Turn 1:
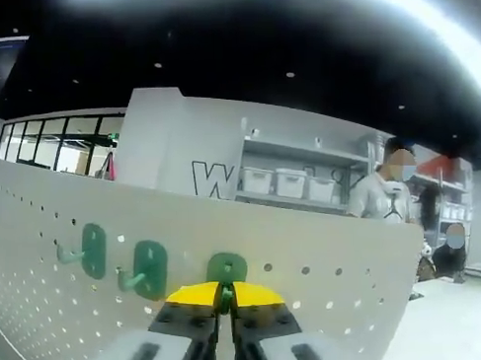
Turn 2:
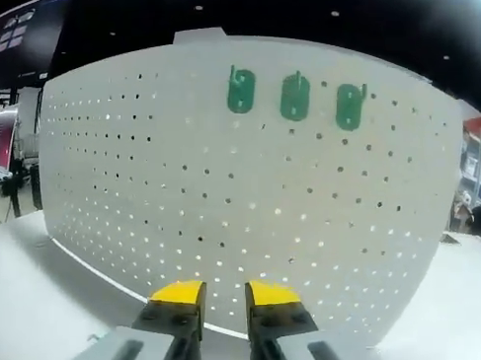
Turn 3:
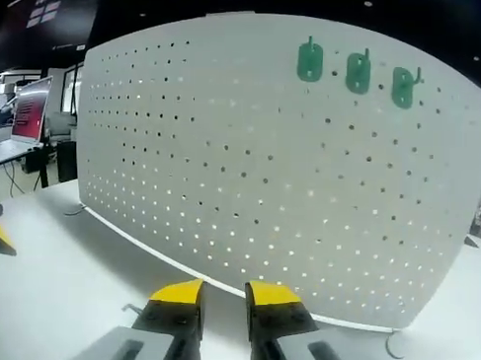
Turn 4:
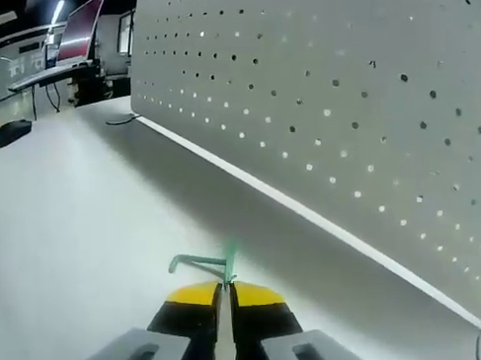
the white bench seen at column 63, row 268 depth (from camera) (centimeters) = 10
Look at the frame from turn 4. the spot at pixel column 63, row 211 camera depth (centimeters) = 14
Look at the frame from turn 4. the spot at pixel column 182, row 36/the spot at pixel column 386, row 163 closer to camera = spot at pixel column 386, row 163
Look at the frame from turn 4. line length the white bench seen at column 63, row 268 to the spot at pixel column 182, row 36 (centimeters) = 28
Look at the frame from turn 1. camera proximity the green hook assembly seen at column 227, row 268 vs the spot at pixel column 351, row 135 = green hook assembly seen at column 227, row 268
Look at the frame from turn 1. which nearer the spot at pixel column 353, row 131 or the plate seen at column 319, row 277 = plate seen at column 319, row 277
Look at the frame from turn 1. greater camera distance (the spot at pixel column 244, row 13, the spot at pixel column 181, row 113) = spot at pixel column 181, row 113
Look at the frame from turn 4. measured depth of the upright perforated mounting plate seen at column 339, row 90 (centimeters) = 14
